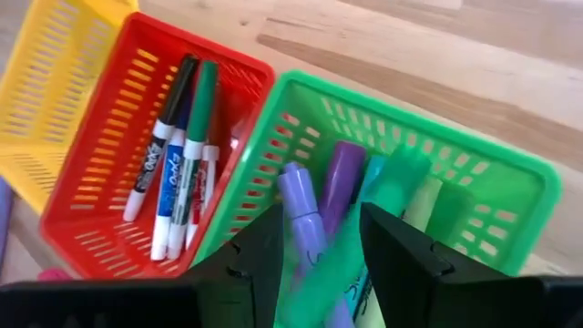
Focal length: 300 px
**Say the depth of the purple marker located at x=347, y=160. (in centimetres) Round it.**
15 centimetres

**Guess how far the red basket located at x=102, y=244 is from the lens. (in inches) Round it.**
8 inches

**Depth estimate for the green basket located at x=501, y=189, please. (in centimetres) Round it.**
11 centimetres

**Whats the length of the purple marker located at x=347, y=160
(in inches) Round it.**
2 inches

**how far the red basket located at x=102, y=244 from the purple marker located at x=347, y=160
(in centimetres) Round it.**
17 centimetres

